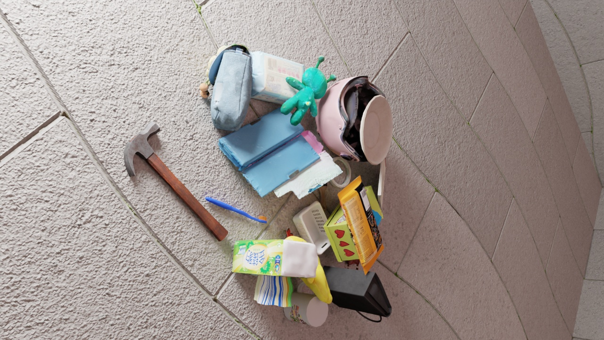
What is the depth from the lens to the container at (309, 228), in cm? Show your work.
Opposite edges: (304, 207), (325, 251)
Physical span across the line of sight ~ 13.0 cm
Apparent span = sqrt((325 - 304)**2 + (251 - 207)**2) = 49 px
Focal length ~ 430 px
Depth = focal length * physical span / apparent span = 430 * 13.0 / 49 = 114.1 cm
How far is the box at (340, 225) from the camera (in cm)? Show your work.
Opposite edges: (372, 188), (333, 252)
Physical span across the line of sight ~ 21.3 cm
Apparent span = sqrt((372 - 333)**2 + (252 - 188)**2) = 75 px
Depth = focal length * physical span / apparent span = 430 * 21.3 / 75 = 122.1 cm
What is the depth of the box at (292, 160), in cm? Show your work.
Opposite edges: (255, 190), (323, 146)
Physical span across the line of sight ~ 20.9 cm
Apparent span = sqrt((323 - 255)**2 + (190 - 146)**2) = 81 px
Depth = focal length * physical span / apparent span = 430 * 20.9 / 81 = 111.0 cm
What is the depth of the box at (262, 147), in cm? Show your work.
Opposite edges: (238, 170), (302, 126)
Physical span across the line of sight ~ 19.3 cm
Apparent span = sqrt((302 - 238)**2 + (170 - 126)**2) = 78 px
Depth = focal length * physical span / apparent span = 430 * 19.3 / 78 = 106.4 cm
